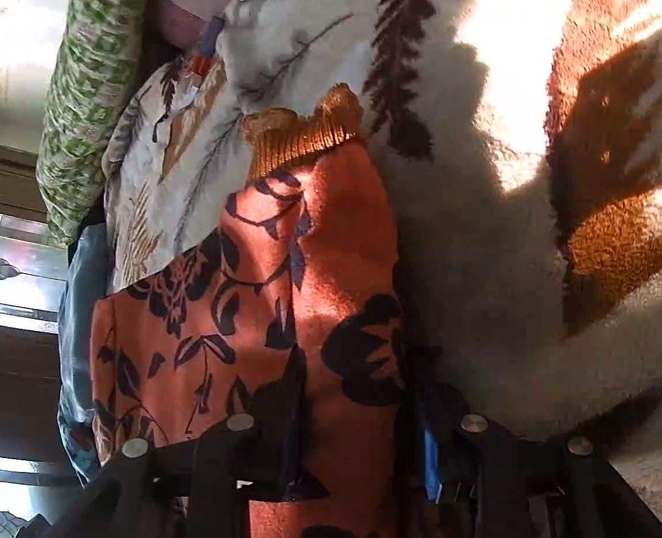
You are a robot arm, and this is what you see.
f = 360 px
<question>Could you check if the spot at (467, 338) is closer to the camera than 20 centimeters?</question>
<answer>yes</answer>
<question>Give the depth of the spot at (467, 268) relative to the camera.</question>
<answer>It's about 10.5 centimeters away.</answer>
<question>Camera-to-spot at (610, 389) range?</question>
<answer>About 6.6 centimeters.</answer>
